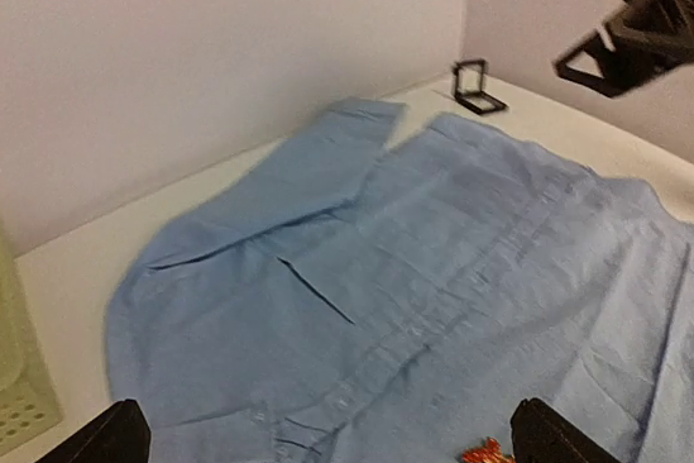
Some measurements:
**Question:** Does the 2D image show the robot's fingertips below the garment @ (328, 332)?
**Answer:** yes

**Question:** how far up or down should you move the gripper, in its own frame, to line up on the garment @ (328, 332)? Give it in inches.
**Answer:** down 6.0in

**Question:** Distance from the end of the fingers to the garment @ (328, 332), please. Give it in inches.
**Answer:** approx. 10.3in

